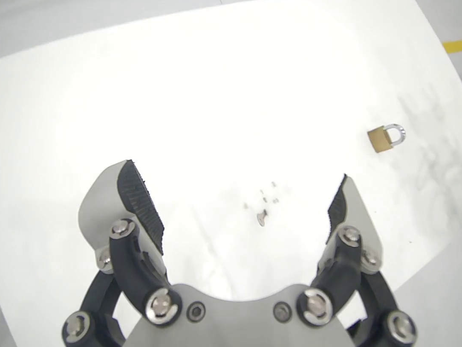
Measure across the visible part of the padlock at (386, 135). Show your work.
Actual span: about 4.2 cm
Edges: (383, 126), (391, 148)
Apparent span = sqrt((391 - 383)^2 + (148 - 126)^2) = 23 px
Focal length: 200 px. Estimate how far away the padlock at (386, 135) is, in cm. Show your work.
Distance from the camera = focal length * actual span / apparent span = 200 * 4.2 / 23 = 36.5 cm
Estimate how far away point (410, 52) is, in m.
0.450
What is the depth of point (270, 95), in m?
0.349
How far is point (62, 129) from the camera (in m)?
0.269
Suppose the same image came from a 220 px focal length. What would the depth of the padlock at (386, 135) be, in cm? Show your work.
Distance from the camera = focal length * actual span / apparent span = 220 * 4.2 / 23 = 40.2 cm
